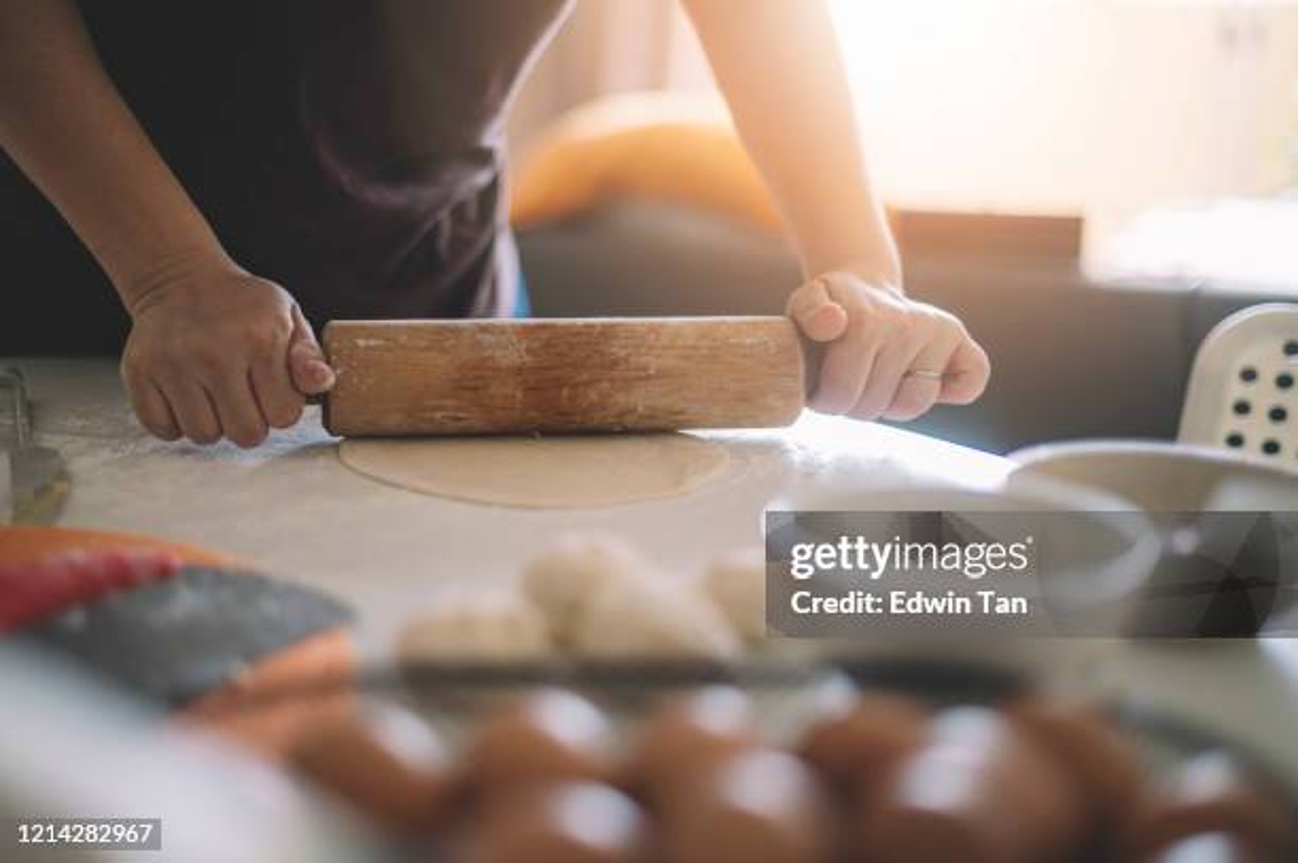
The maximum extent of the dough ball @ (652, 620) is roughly 5.4 centimeters.
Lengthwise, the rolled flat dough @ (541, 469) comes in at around 19.0 centimeters.
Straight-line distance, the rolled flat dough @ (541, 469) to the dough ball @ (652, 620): 28.5 centimeters.
